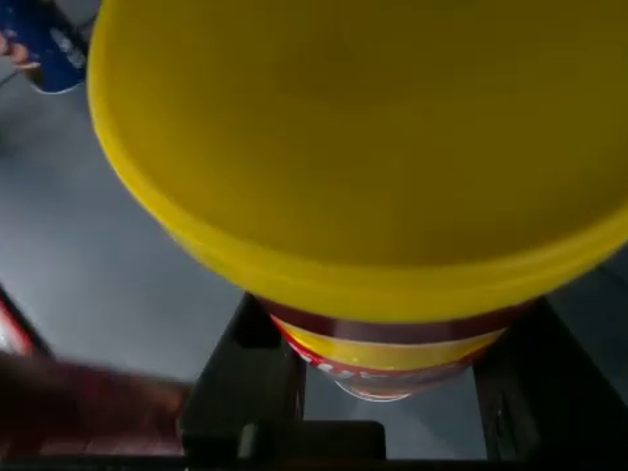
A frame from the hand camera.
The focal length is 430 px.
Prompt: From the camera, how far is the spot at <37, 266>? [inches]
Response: 13.7in

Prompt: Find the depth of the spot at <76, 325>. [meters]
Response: 0.319m

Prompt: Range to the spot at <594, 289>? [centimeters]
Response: 27.0cm

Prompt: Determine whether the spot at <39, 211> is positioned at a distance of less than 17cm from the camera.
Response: no

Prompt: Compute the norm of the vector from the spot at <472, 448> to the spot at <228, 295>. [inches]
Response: 7.3in

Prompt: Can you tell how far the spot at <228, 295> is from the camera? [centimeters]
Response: 31.2cm

